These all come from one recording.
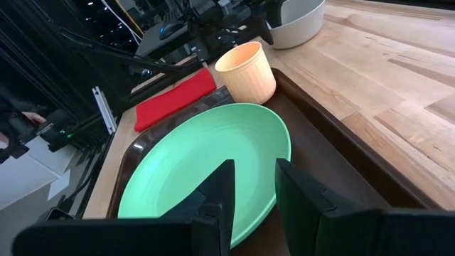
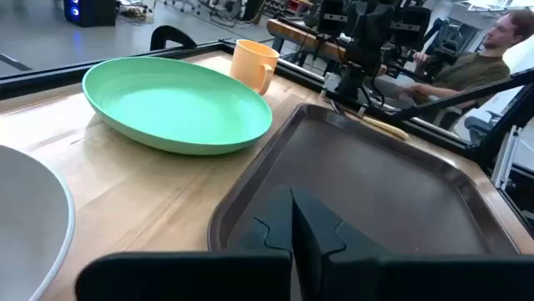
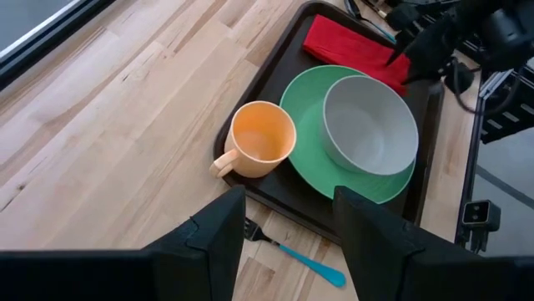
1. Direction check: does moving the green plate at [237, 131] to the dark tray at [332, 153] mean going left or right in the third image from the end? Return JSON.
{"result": "right"}
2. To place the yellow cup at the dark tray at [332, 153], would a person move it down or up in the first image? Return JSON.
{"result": "down"}
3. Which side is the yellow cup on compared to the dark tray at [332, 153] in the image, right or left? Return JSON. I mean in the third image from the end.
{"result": "left"}
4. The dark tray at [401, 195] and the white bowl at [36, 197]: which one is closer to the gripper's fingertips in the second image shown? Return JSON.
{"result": "white bowl"}
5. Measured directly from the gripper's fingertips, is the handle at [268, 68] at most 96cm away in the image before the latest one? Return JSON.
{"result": true}
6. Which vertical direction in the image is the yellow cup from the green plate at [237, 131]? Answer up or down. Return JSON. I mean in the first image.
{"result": "up"}
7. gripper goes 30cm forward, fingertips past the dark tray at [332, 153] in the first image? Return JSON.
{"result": true}
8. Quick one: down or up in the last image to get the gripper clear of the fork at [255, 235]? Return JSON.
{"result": "up"}
